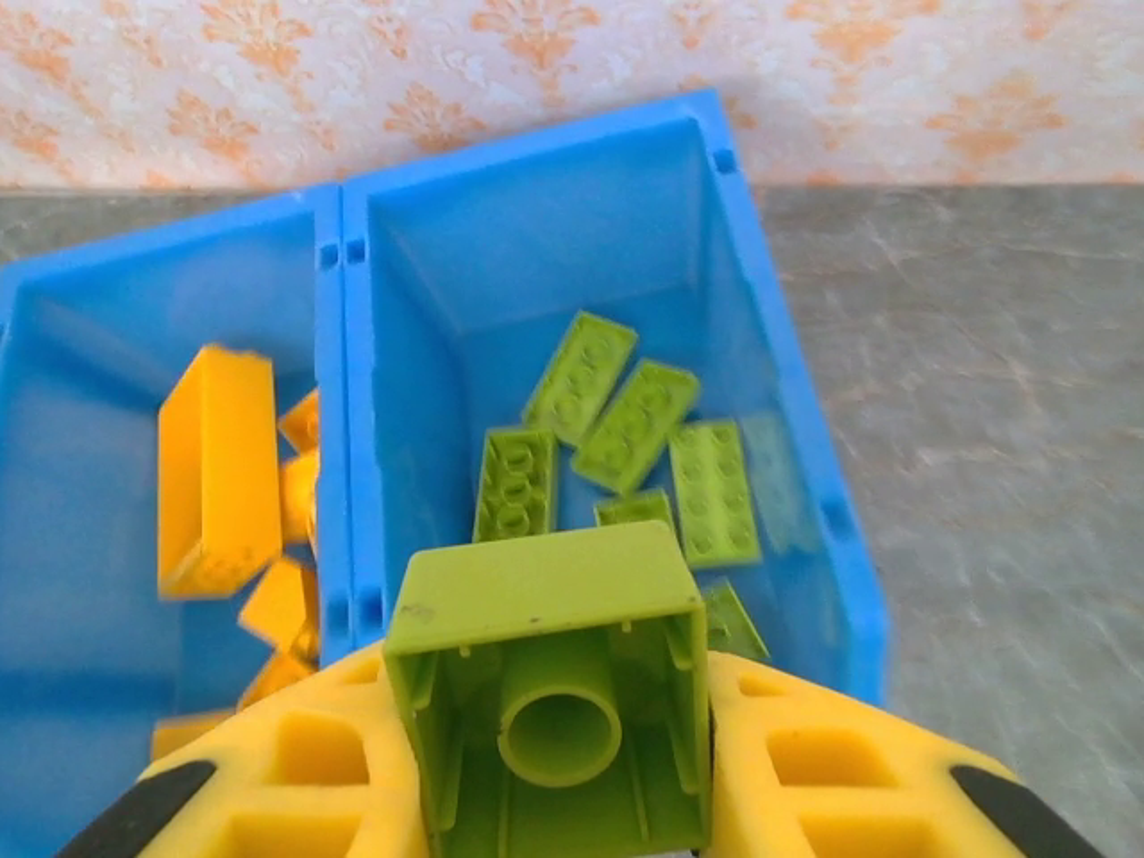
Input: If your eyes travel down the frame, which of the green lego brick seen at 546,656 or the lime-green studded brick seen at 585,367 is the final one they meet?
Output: the green lego brick
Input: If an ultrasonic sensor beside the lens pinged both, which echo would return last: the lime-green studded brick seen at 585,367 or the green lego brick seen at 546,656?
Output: the lime-green studded brick
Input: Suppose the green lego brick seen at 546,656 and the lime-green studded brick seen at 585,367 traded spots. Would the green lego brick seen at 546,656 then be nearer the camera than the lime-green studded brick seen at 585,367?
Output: no
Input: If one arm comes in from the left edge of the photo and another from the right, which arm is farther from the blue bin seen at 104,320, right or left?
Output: right
